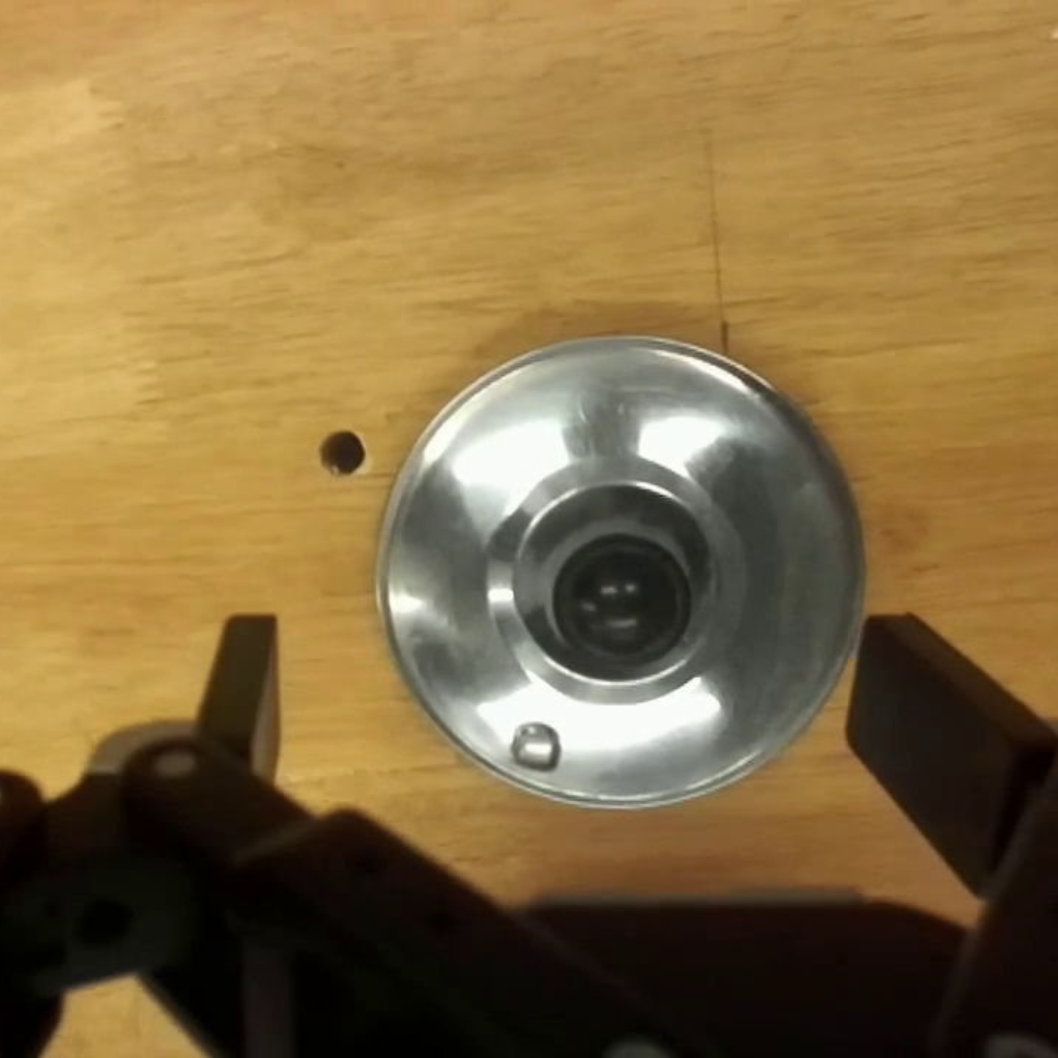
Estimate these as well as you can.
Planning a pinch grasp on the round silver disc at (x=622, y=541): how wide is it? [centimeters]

9

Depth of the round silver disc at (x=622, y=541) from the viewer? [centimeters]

20

